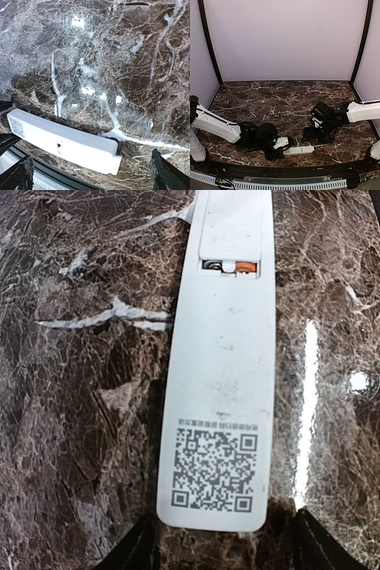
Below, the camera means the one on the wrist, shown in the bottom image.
Q: Based on the wrist camera image, which vertical direction must the end effector shift to point directly at the dark square code sticker at (213, 469)?
a: up
b: down
Answer: a: up
What is the Euclidean distance from the gripper fingertips to the orange-red battery at (244, 266)?
a: 9.7 cm
b: 18.1 cm
Answer: a: 9.7 cm
how far is the cover at (230, 226) in front of gripper along the direction its pointing
a: 5.3 cm
b: 22.7 cm
c: 11.0 cm
Answer: a: 5.3 cm
What's the lateral misalignment of the dark square code sticker at (213, 469) relative to the jaws, in centimeters?
Answer: 0.5 cm to the left
